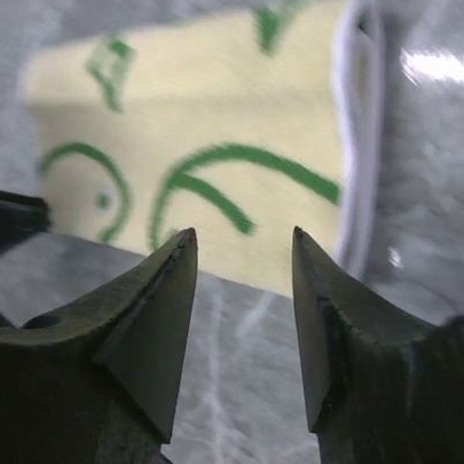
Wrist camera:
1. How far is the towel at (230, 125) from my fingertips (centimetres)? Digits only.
8.0
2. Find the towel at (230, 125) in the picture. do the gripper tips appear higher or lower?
lower
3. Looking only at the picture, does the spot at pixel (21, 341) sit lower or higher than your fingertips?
lower
